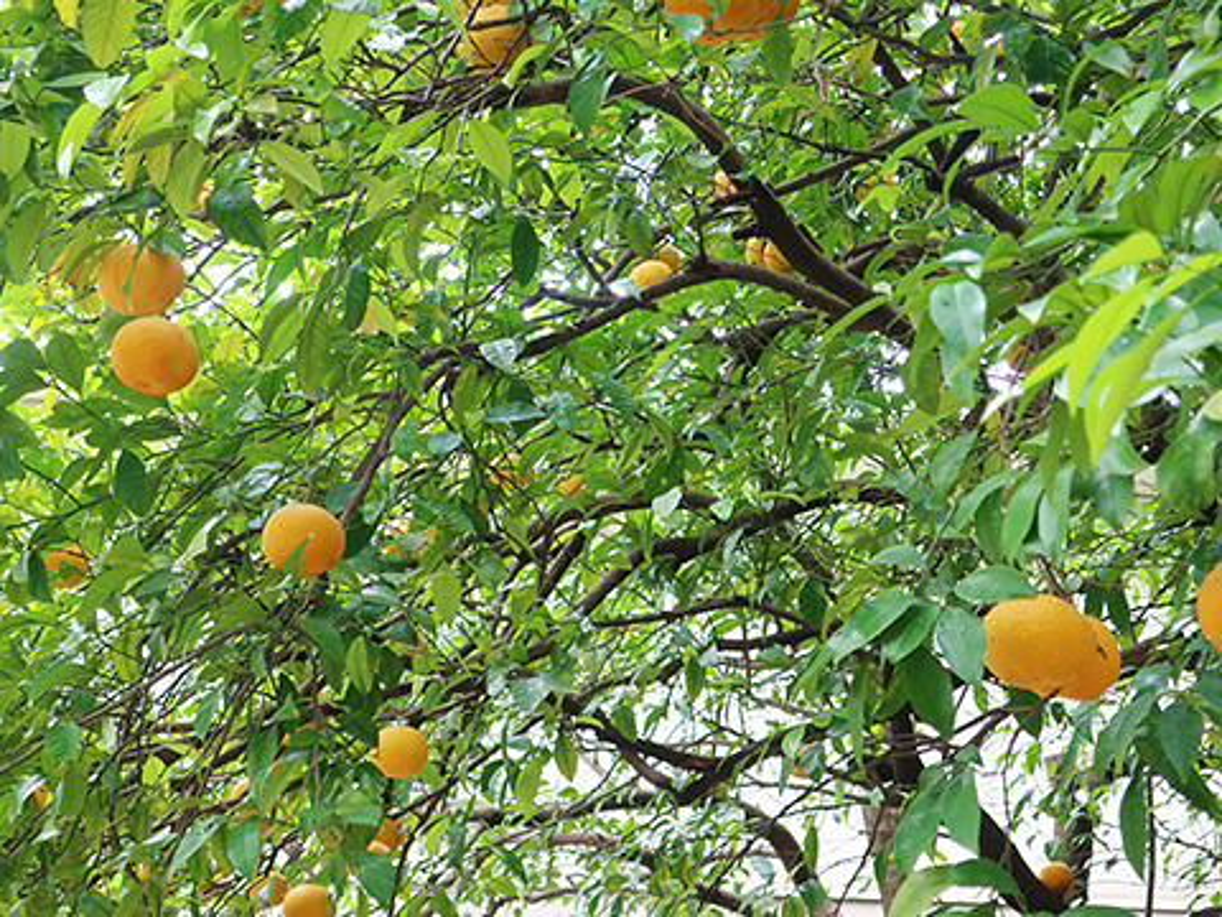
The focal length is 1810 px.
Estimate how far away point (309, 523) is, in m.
1.51
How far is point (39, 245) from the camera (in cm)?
148.5
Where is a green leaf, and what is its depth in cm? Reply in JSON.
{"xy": [1136, 824], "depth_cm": 140.2}
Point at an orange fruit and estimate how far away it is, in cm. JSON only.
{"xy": [1039, 643], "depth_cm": 125.6}
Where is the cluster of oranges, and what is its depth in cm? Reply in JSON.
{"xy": [146, 332], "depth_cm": 162.0}
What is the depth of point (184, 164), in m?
1.33
